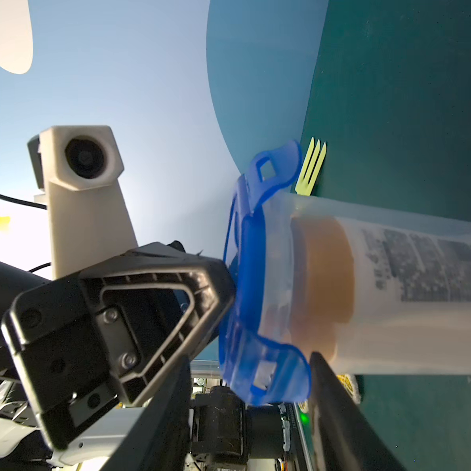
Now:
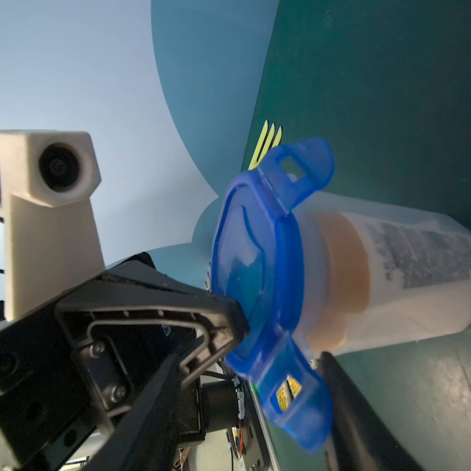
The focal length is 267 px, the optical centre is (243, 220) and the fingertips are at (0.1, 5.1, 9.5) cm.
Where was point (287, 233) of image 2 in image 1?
[253, 232]
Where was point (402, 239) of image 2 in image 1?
[408, 247]
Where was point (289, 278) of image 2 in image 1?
[251, 276]
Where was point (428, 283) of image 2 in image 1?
[439, 298]
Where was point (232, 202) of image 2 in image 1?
[233, 210]
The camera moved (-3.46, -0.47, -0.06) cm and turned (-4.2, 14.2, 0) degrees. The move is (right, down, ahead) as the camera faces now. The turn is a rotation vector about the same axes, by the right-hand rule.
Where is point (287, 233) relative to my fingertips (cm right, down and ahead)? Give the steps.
Match in image 1: (253, 232)
Lens distortion: small
Corrected for the turn = (253, 232) rotated by (4.2, -14.2, 0) degrees = (186, 212)
Disparity in x = 186 - 287 = -101 px
Pixels from centre = 186 - 243 = -57 px
Depth = (focal length * move right - pixels from centre * move ahead) / disparity = (267 * (-3.46) - (-57) * (-0.06)) / (-101) = (-923.82 - 3.42) / (-101) = -927.24 / (-101) = 9.2 cm
Right of the camera = (x - centre x) * depth / focal length = (287 - 243) * 9.2 / 267 = 1.5 cm
Down from the camera = (y - centre y) * depth / focal length = (233 - 220) * 9.2 / 267 = 0.4 cm
Offset = (right, down, depth) - fingertips = (1.5, 0.4, 9.2) - (0.1, 5.1, 9.5) = (1.4, -4.7, -0.3) cm
Between the fingers? no
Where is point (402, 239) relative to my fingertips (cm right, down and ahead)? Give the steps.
Match in image 1: (408, 247)
Lens distortion: small
Corrected for the turn = (408, 247) rotated by (4.2, -14.2, 0) degrees = (327, 225)
Disparity in x = 327 - 402 = -75 px
Pixels from centre = 327 - 243 = 84 px
Depth = (focal length * move right - pixels from centre * move ahead) / disparity = (267 * (-3.46) - 84 * (-0.06)) / (-75) = (-923.82 - (-5.04)) / (-75) = -918.78 / (-75) = 12.3 cm
Right of the camera = (x - centre x) * depth / focal length = (402 - 243) * 12.3 / 267 = 7.3 cm
Down from the camera = (y - centre y) * depth / focal length = (239 - 220) * 12.3 / 267 = 0.9 cm
Offset = (right, down, depth) - fingertips = (7.3, 0.9, 12.3) - (0.1, 5.1, 9.5) = (7.2, -4.2, 2.8) cm
Between the fingers? no
